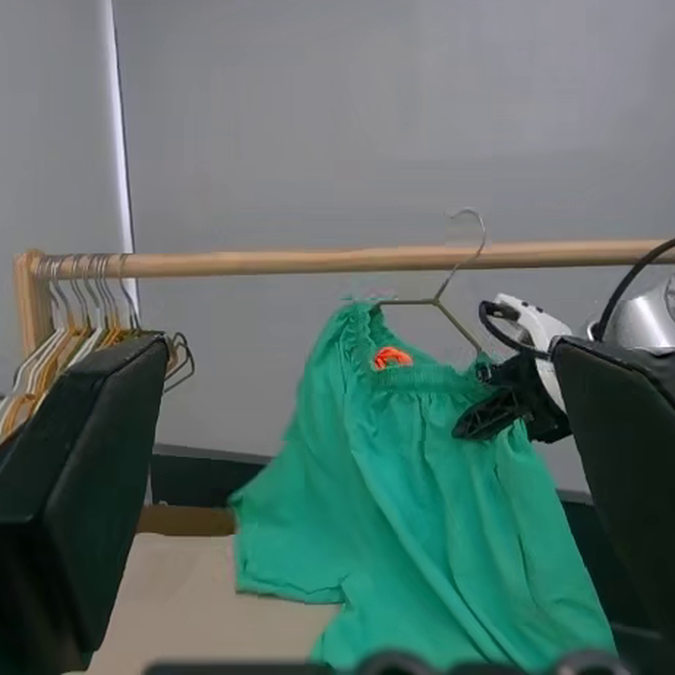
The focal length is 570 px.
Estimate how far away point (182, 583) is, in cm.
56.1
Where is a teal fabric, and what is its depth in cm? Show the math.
Position in the image: (437, 536)
Endpoints: (285, 440), (582, 647)
Apparent size = √((582 - 285)² + (647 - 440)²) = 362 px
True size ≈ 33.2 cm
Depth = focal length × true size / apparent size = 570 × 33.2 / 362 = 52.3 cm
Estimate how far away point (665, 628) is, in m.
0.07
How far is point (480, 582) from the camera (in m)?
0.47
